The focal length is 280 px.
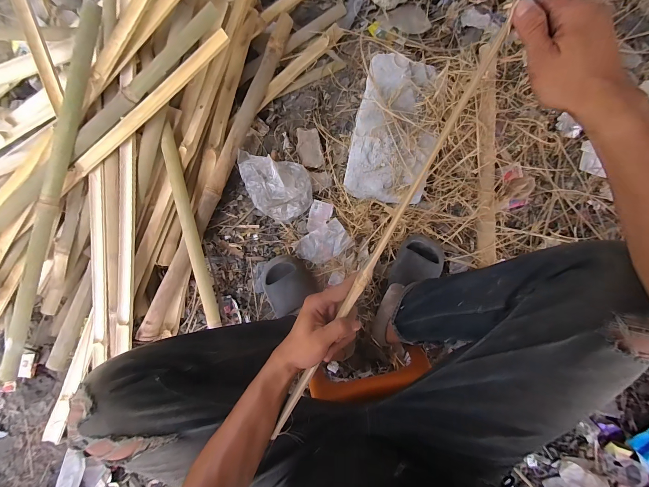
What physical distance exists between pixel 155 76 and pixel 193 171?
0.711ft

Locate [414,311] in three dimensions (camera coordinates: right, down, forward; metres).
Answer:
(0.189, 0.144, 0.600)

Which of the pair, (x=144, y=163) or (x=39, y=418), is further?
(x=39, y=418)

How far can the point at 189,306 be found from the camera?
768 millimetres

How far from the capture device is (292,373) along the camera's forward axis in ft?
1.260

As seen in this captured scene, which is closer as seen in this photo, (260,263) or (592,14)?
(592,14)

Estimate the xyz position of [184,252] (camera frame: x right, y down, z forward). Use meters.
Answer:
(-0.353, 0.022, 0.715)

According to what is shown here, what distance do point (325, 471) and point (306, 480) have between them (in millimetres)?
29

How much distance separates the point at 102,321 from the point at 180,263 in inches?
8.80

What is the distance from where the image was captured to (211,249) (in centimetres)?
77.7

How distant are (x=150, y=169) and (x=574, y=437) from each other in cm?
120.2

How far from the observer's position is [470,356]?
398mm

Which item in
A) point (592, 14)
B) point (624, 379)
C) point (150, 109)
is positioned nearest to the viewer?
point (592, 14)

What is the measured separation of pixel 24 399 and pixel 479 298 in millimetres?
1100

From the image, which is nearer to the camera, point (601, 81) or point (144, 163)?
point (601, 81)

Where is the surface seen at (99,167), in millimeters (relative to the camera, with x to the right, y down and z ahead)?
(-537, -180, 676)

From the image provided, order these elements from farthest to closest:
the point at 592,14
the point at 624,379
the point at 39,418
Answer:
the point at 39,418
the point at 624,379
the point at 592,14

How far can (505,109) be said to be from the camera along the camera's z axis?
73.1 centimetres

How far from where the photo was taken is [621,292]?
309 millimetres

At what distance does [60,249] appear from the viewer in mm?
685

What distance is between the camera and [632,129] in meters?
0.261

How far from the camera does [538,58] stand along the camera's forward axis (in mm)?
285

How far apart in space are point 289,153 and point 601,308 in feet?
2.278
